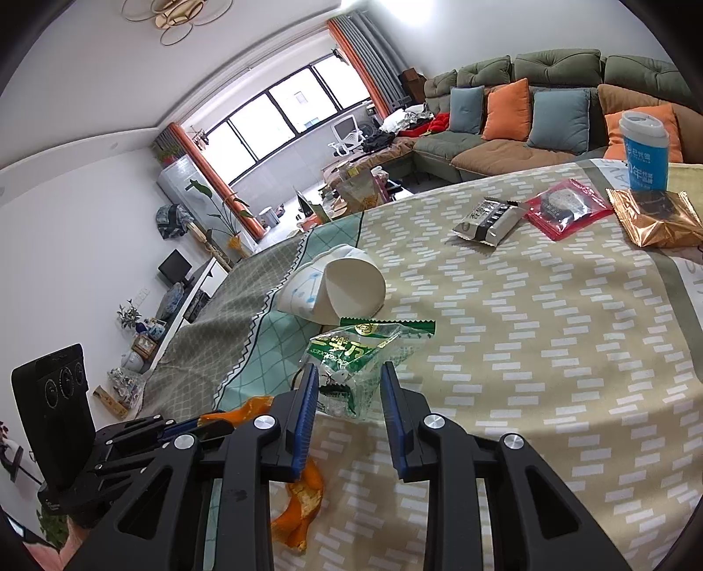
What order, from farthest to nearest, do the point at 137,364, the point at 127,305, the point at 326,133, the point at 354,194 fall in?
the point at 326,133, the point at 127,305, the point at 137,364, the point at 354,194

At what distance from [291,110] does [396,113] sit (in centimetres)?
252.3

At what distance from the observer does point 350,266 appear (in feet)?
0.629

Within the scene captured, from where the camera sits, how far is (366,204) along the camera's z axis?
1.070 m

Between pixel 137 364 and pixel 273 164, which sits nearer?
pixel 137 364

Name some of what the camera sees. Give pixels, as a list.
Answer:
- clear green snack wrapper [360, 356]

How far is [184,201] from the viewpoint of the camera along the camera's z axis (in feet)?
9.004

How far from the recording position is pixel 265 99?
11.872 feet

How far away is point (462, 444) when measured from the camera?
2.53 inches

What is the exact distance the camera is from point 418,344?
0.145 meters

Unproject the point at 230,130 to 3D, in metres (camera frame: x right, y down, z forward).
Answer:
(-2.105, -3.122, 3.833)

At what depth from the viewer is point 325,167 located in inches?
166.24

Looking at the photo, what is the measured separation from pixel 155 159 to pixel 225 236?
174.4cm

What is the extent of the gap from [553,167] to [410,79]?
334.2 cm

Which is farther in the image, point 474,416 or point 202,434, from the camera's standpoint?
point 202,434

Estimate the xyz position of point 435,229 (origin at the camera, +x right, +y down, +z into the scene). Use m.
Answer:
(0.085, -0.070, 0.242)

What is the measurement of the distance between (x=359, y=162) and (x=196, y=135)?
349.8 centimetres

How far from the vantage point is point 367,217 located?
0.308 metres
